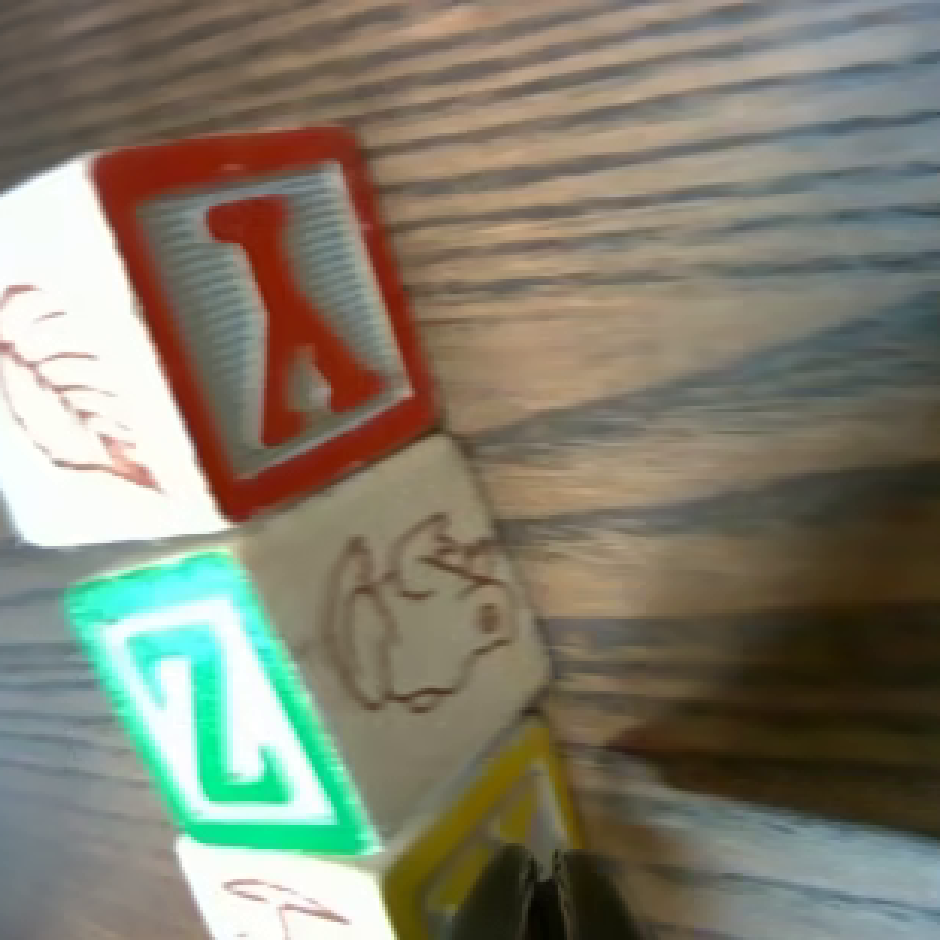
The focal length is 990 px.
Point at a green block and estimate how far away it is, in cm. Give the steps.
Position in the image: (174, 632)
Endpoints: (143, 569), (287, 846)
Span in the image = sqrt((287 - 143)^2 + (846 - 569)^2) = 312 px
Physical span: about 2.9 cm
Depth = focal length * physical span / span in the image = 990 * 2.9 / 312 = 9.2 cm
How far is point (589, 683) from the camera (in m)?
0.10
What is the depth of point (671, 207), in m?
0.08
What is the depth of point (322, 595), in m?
0.09
